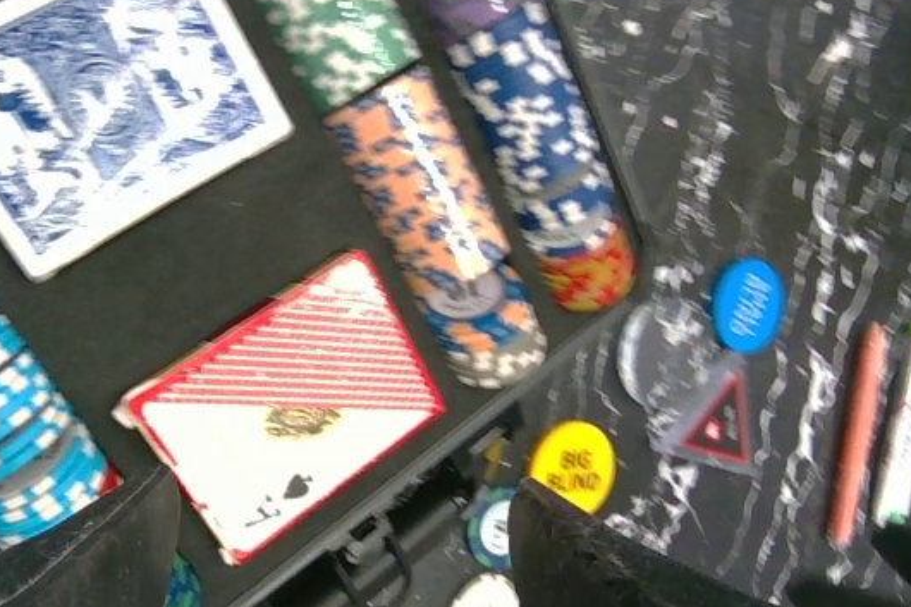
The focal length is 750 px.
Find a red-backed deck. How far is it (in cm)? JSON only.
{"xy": [296, 387], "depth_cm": 23.9}
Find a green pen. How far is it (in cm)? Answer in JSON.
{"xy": [910, 420], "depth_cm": 46.7}
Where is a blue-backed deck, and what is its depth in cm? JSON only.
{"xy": [86, 112], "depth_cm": 20.5}
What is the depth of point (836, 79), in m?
0.41
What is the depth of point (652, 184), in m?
0.36
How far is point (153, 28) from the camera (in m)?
0.21
